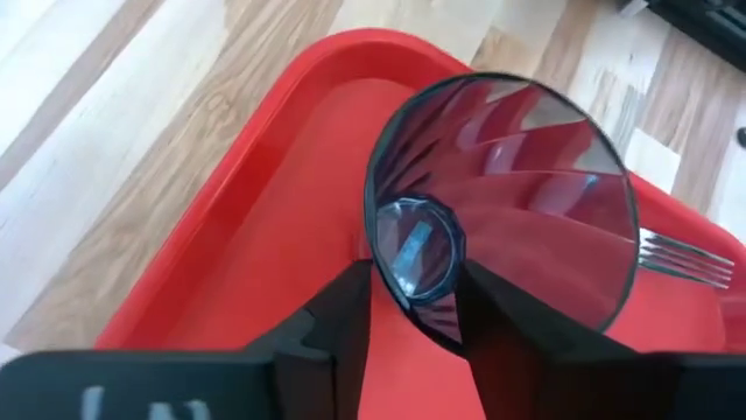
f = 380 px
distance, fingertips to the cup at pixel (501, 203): 2.2 in.
